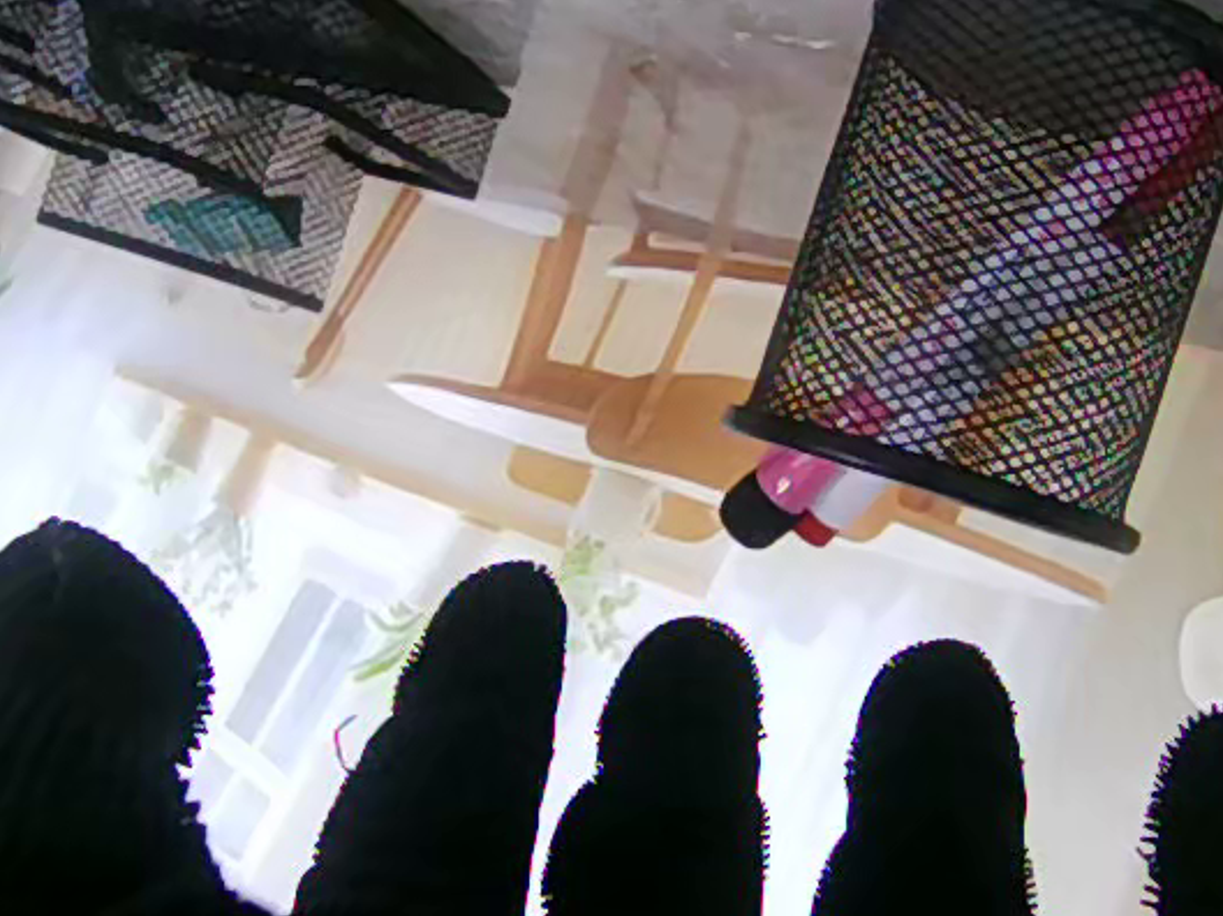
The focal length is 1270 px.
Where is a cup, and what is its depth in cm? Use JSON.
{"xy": [1006, 248], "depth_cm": 25.0}
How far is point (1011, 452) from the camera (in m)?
0.245
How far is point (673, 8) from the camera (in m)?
0.317
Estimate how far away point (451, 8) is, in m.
0.376
